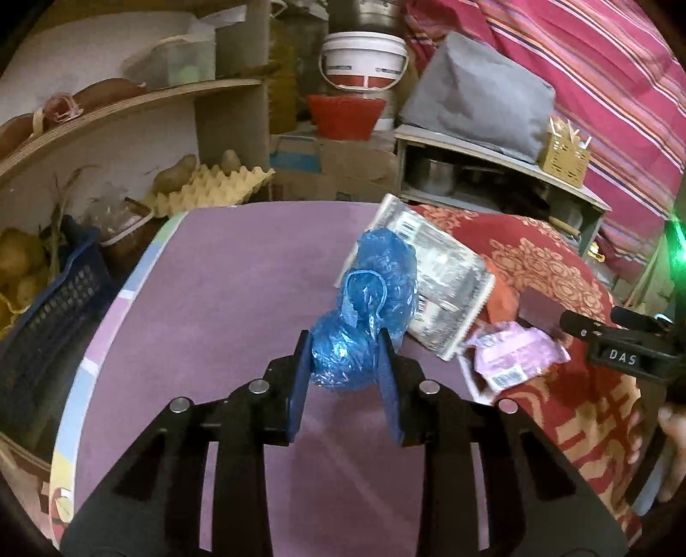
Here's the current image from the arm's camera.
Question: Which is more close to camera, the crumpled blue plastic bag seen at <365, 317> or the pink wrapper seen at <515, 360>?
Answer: the crumpled blue plastic bag

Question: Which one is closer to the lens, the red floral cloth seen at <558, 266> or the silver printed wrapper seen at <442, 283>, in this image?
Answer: the silver printed wrapper

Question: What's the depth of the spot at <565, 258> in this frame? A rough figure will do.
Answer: 33 cm

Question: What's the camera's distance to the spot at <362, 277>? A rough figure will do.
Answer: 14 cm

